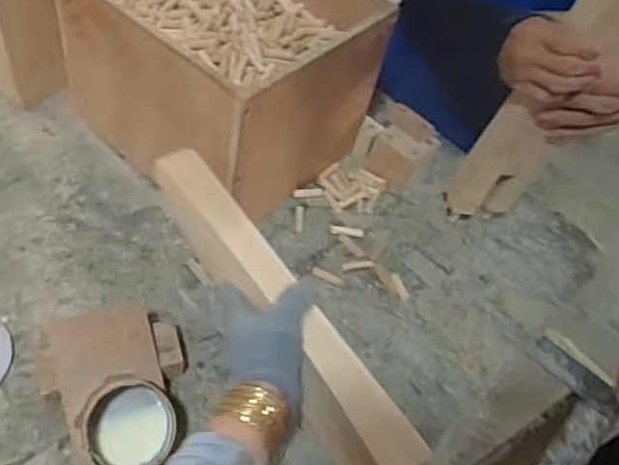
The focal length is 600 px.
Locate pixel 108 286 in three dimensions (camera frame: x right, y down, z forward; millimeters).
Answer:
(-238, 64, 694)

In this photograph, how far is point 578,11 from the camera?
0.622 m

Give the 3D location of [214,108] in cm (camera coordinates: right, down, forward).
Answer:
(-9.9, -12.8, 61.4)

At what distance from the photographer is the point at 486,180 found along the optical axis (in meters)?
0.784

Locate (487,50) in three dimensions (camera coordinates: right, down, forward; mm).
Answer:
(229, -238, 820)

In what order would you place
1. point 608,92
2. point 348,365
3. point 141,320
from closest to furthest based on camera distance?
point 348,365, point 141,320, point 608,92

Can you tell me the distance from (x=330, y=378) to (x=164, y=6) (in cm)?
55.5

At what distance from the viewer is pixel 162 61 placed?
0.626 metres

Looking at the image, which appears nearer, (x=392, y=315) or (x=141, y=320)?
(x=141, y=320)

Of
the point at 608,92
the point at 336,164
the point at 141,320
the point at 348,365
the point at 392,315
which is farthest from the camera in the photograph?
the point at 336,164

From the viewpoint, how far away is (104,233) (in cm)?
73.8

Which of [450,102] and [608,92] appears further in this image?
[450,102]

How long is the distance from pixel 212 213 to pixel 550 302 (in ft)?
1.479

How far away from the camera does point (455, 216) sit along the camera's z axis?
0.843 metres

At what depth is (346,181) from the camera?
0.854 meters

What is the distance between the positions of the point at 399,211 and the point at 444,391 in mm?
254

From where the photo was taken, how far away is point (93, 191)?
0.775 m

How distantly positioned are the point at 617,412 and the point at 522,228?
25.0cm

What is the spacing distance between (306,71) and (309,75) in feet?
0.050

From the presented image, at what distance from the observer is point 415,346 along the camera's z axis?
0.719m

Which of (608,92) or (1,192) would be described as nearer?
(608,92)

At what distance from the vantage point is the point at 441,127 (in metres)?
0.916

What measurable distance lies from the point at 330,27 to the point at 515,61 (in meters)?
0.242
